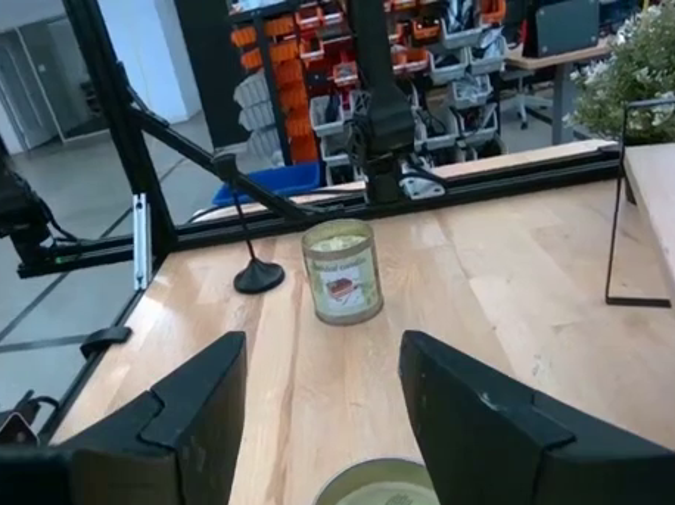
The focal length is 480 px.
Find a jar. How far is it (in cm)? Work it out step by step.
Position in the image: (342, 273)
Edge pixels: (334, 221), (351, 324)
Apparent size = √((351 - 334)² + (324 - 221)²) = 104 px
True size ≈ 11.1 cm
Distance from the camera = focal length × true size / apparent size = 480 × 11.1 / 104 = 51.2 cm
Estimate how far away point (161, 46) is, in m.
4.286
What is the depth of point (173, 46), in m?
4.292
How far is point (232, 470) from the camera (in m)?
0.090
